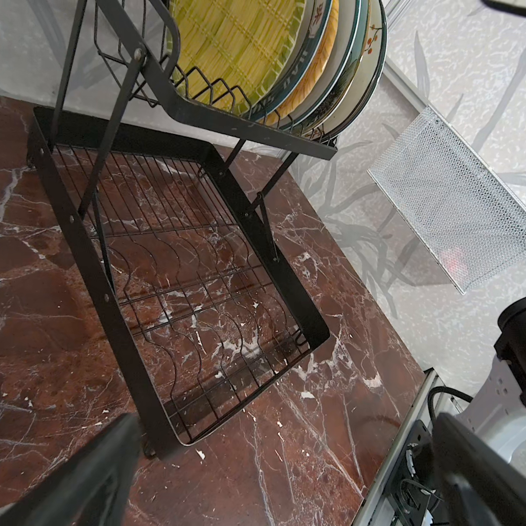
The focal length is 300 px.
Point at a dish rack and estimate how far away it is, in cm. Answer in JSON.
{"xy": [209, 316], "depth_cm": 43.2}
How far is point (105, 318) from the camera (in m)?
0.302
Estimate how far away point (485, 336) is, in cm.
70.6
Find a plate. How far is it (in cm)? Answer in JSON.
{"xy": [239, 37], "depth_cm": 29.4}
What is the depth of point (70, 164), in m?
0.426
